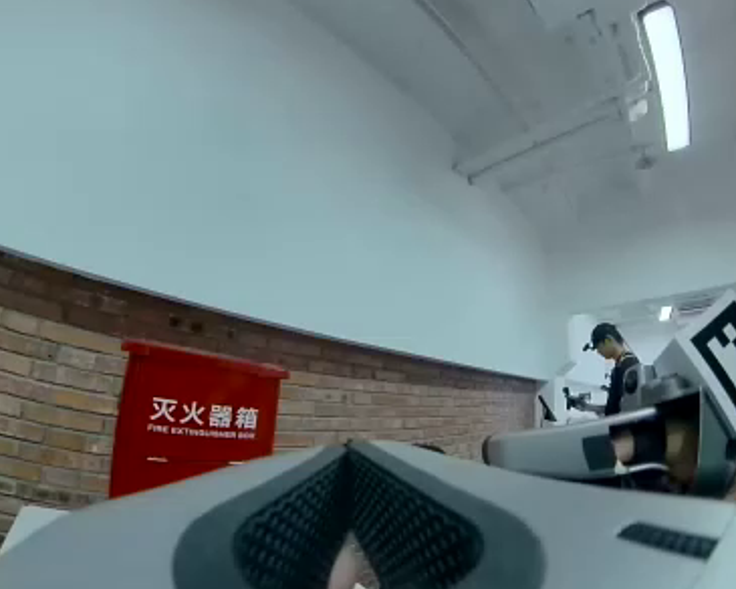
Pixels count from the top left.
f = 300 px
distance camera to the surface at column 400, row 109: 173 cm
the surface at column 202, row 436 z-depth: 53 cm
lens-to-surface at column 410, row 168 distance: 167 cm
